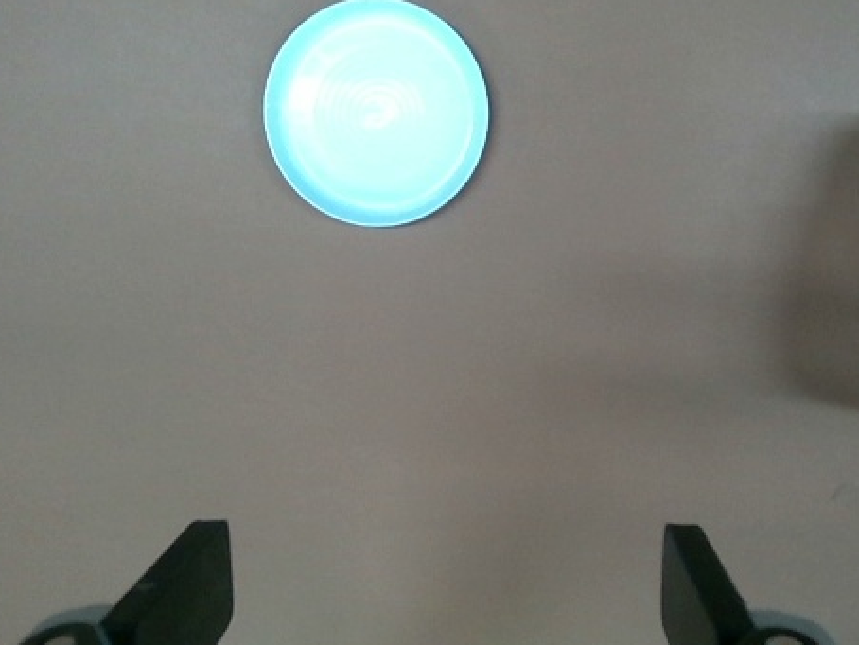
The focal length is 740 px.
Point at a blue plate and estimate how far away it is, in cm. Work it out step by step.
Location: (375, 95)
Opposite edges: (265, 112), (487, 112)
Span in pixels = 487 - 265 = 222 px
Real span ~ 18.2 cm
Depth = focal length * real span / span in pixels = 740 * 18.2 / 222 = 60.7 cm
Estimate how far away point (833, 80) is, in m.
0.61
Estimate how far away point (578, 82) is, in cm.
61.2
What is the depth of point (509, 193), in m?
0.63
